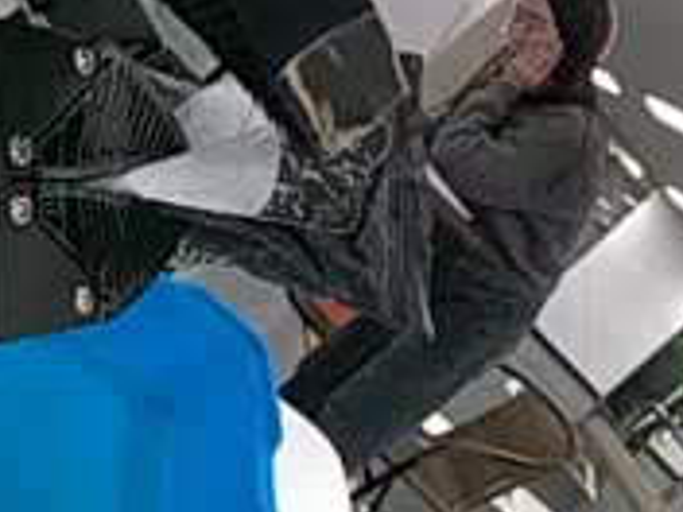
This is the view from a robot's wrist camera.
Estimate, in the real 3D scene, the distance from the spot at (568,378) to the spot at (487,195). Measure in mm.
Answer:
Straight line: 5902 millimeters.
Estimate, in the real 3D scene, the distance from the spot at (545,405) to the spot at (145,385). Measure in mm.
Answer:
Straight line: 1812 millimeters.
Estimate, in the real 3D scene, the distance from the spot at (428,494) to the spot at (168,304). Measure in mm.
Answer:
Straight line: 1625 millimeters.
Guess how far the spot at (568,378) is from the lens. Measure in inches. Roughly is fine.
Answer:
About 283 inches from the camera.
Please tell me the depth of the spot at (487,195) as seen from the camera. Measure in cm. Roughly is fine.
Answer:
Depth: 164 centimeters.
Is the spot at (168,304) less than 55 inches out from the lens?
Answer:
yes
